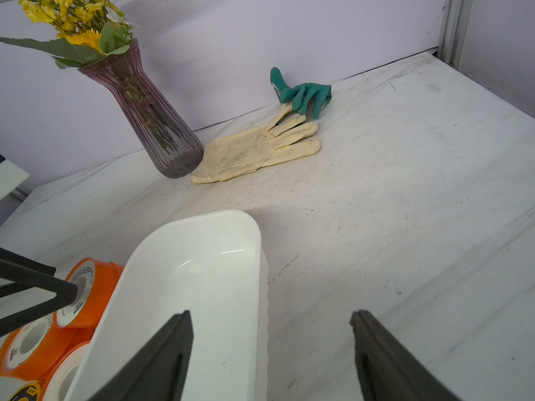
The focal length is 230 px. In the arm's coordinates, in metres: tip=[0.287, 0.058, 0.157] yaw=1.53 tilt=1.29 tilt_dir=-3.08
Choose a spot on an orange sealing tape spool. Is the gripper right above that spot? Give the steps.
Orange sealing tape spool: pixel (92, 274)
Where the gripper would land: (322, 386)
Gap right in the image ≈ -0.238 m
Gap up in the image ≈ 0.092 m
Image right, in the arm's axes = (cos(yaw), sin(yaw)) = (cos(1.53), sin(1.53)) = (0.041, 0.999)
Image up, in the arm's axes = (-sin(yaw), cos(yaw)) = (-0.999, 0.041)
Move = gap right × image right + gap up × image up = -0.238 × (0.041, 0.999) + 0.092 × (-0.999, 0.041) = (-0.102, -0.234) m
Target = tip + move = (0.287, 0.058) + (-0.102, -0.234) = (0.185, -0.176) m
Length of the move = √((-0.102)² + (-0.234)²) = 0.255 m
Lined up (within 0.02 m)? 0.255 ≥ 0.02, so no
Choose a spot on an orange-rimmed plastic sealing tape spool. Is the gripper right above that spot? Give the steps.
Orange-rimmed plastic sealing tape spool: pixel (34, 347)
Where the gripper would land: (322, 386)
Gap right in the image ≈ -0.304 m
Gap up in the image ≈ 0.035 m
Image right, in the arm's axes = (cos(yaw), sin(yaw)) = (cos(1.53), sin(1.53)) = (0.041, 0.999)
Image up, in the arm's axes = (-sin(yaw), cos(yaw)) = (-0.999, 0.041)
Move = gap right × image right + gap up × image up = -0.304 × (0.041, 0.999) + 0.035 × (-0.999, 0.041) = (-0.047, -0.302) m
Target = tip + move = (0.287, 0.058) + (-0.047, -0.302) = (0.240, -0.244) m
Length of the move = √((-0.047)² + (-0.302)²) = 0.306 m
Lined up (within 0.02 m)? 0.306 ≥ 0.02, so no
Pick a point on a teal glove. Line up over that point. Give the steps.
Teal glove: pixel (306, 91)
Where the gripper would land: (322, 386)
Gap right in the image ≈ 0.045 m (as if seen from straight overhead; perspective puts the point's pixel left of the landing spot)
Gap up in the image ≈ 0.408 m
Image right, in the arm's axes = (cos(yaw), sin(yaw)) = (cos(1.53), sin(1.53)) = (0.041, 0.999)
Image up, in the arm's axes = (-sin(yaw), cos(yaw)) = (-0.999, 0.041)
Move = gap right × image right + gap up × image up = 0.045 × (0.041, 0.999) + 0.408 × (-0.999, 0.041) = (-0.406, 0.062) m
Target = tip + move = (0.287, 0.058) + (-0.406, 0.062) = (-0.119, 0.120) m
Length of the move = √((-0.406)² + 0.062²) = 0.411 m
Lined up already (within 0.02 m)? 0.411 ≥ 0.02, so no
